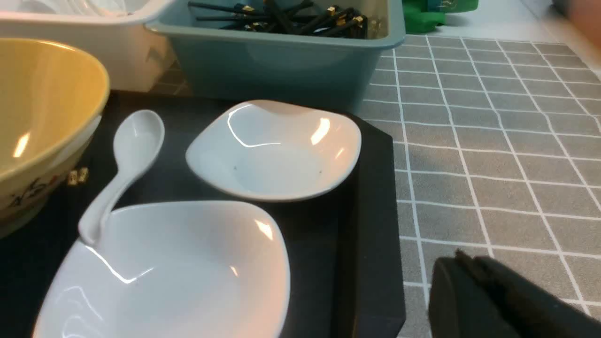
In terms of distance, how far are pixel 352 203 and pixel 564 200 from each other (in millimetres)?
196

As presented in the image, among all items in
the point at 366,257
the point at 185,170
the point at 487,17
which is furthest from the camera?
the point at 487,17

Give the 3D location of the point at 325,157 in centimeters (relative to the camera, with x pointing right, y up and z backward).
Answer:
(1.4, 1.7, -37.4)

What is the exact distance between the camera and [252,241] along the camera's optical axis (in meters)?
0.28

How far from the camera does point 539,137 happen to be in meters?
0.44

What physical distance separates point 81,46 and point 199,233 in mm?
247

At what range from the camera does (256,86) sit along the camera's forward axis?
0.43 m

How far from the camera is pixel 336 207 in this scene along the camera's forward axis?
340mm

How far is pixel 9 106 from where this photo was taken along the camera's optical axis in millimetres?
333

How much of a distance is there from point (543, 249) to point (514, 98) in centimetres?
24.1

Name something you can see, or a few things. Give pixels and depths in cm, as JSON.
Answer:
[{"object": "white spoon", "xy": [127, 160], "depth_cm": 34.8}, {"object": "grey table", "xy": [493, 165], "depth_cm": 40.5}]

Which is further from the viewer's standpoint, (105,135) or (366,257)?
(105,135)

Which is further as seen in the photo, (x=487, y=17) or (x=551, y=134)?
(x=487, y=17)

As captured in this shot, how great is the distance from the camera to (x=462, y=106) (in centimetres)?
48.7

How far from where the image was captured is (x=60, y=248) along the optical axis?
0.30 m

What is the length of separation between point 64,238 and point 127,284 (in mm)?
75

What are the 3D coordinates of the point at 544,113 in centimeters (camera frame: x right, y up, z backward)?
(26.5, 7.1, -48.2)

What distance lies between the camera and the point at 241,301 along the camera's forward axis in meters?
0.27
